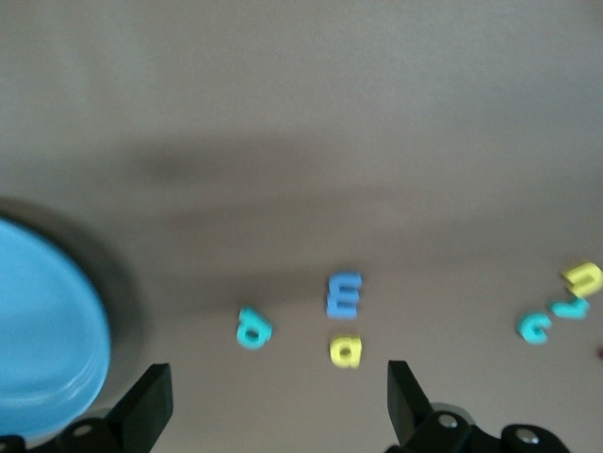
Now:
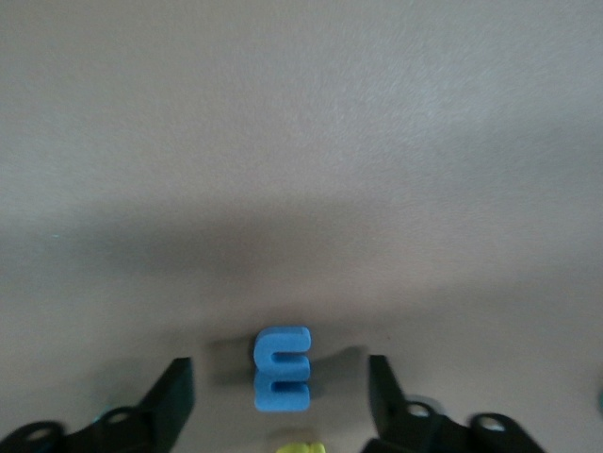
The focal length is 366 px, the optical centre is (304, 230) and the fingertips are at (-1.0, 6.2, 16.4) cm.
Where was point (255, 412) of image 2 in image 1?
[325, 318]
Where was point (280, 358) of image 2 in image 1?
[342, 290]
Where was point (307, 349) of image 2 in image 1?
[359, 286]
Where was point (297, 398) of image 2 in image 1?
[350, 312]
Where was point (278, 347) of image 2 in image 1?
[342, 284]
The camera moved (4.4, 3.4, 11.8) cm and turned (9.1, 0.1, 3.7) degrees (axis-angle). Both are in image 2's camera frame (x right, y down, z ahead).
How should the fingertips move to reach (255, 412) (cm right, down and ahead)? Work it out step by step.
In image 1: (325, 318)
Lens distortion: small
Without the rotation = (325, 318) rotated by (-9.1, -0.1, -3.7) degrees = (333, 381)
Shift in x = 333 - 255 = 78 px
Pixels from centre = 333 - 304 = 29 px
Depth = (focal length * move right - pixels from centre * move ahead) / shift = (366 * 4.4 - 29 * 11.8) / 78 = (1610.4 - 342.2) / 78 = 1268.2 / 78 = 16.3 cm
Right of the camera = (x - centre x) * depth / focal length = (255 - 304) * 16.3 / 366 = -2.2 cm
Down from the camera = (y - centre y) * depth / focal length = (412 - 230) * 16.3 / 366 = 8.1 cm
Offset = (right, down, depth) - fingertips = (-2.2, 8.1, 16.3) - (-1.0, 6.2, 16.4) = (-1.2, 1.9, -0.1) cm
Would the fingertips close on that exact spot? no
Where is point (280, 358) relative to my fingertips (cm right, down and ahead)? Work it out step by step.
In image 1: (342, 290)
Lens distortion: small
Without the rotation = (342, 290) rotated by (-9.1, -0.1, -3.7) degrees = (349, 349)
Shift in x = 349 - 280 = 69 px
Pixels from centre = 349 - 304 = 45 px
Depth = (focal length * move right - pixels from centre * move ahead) / shift = (366 * 4.4 - 45 * 11.8) / 69 = (1610.4 - 531) / 69 = 1079.4 / 69 = 15.6 cm
Right of the camera = (x - centre x) * depth / focal length = (280 - 304) * 15.6 / 366 = -1.0 cm
Down from the camera = (y - centre y) * depth / focal length = (358 - 230) * 15.6 / 366 = 5.5 cm
Offset = (right, down, depth) - fingertips = (-1.0, 5.5, 15.6) - (-1.0, 6.2, 16.4) = (0.0, -0.7, -0.8) cm
Would the fingertips close on that exact spot? yes
